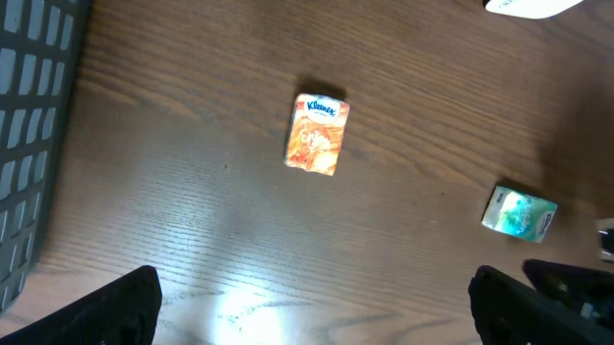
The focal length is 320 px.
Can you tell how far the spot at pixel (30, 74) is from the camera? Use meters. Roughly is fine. ~0.21m
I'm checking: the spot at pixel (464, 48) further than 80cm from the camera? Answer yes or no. No
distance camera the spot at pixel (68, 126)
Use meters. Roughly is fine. ~0.30m
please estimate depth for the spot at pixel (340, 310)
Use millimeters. ~389mm
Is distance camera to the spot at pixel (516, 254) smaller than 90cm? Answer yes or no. Yes
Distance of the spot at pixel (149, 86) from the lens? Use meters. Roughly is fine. ~0.31m
